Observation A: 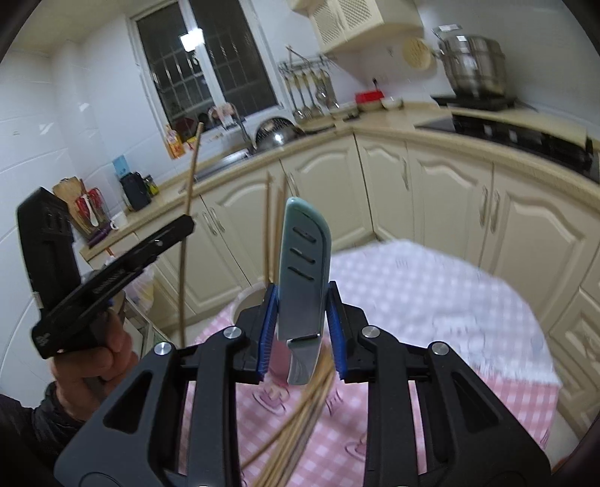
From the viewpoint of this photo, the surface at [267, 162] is 43 inches away.
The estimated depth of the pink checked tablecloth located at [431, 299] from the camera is 12 inches.
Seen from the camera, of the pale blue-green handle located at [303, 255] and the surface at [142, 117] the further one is the surface at [142, 117].
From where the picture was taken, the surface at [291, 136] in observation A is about 47 inches away.
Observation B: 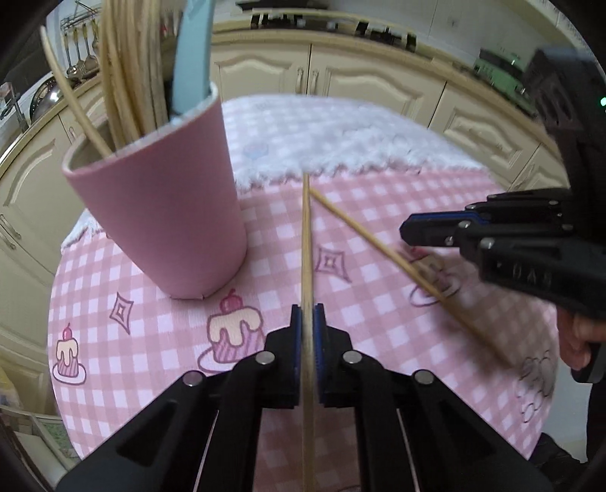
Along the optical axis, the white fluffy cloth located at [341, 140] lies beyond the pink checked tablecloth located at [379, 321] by 4 inches.
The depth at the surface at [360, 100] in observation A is 58 inches.
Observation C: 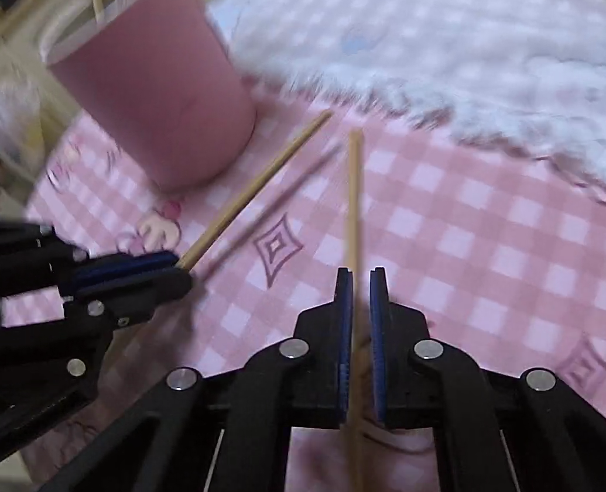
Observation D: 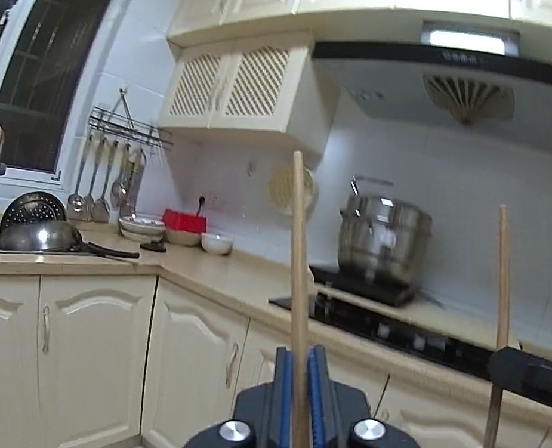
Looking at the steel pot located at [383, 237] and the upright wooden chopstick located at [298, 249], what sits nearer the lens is the upright wooden chopstick.
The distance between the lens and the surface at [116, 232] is 62 inches.
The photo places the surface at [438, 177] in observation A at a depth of 29 inches.
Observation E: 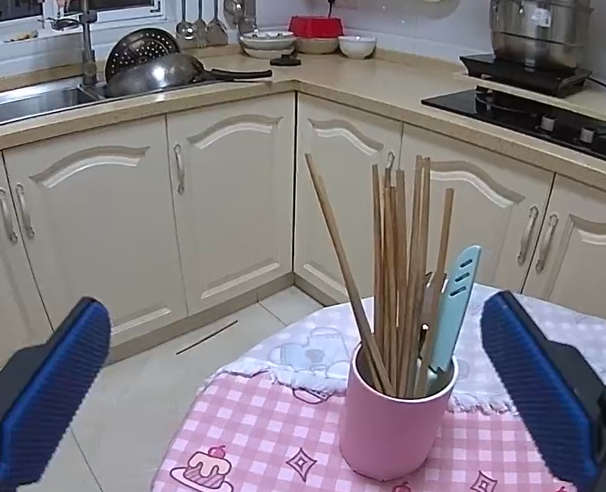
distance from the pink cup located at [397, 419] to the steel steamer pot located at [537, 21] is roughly 39 inches
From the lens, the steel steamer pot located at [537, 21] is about 35 inches away.
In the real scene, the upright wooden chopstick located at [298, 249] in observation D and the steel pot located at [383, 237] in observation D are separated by 36 inches, point to point.
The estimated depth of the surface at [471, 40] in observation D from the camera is 36 inches.
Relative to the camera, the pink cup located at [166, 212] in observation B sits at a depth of 3 inches.
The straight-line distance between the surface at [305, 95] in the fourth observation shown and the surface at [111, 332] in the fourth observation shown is 43 inches.
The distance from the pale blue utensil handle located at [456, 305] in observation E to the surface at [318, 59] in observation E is 60 inches.
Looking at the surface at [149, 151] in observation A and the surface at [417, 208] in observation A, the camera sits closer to the surface at [417, 208] in observation A.
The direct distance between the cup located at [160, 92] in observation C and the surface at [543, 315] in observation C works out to 7 inches.
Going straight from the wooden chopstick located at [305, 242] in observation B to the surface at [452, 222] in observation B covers 4 inches.
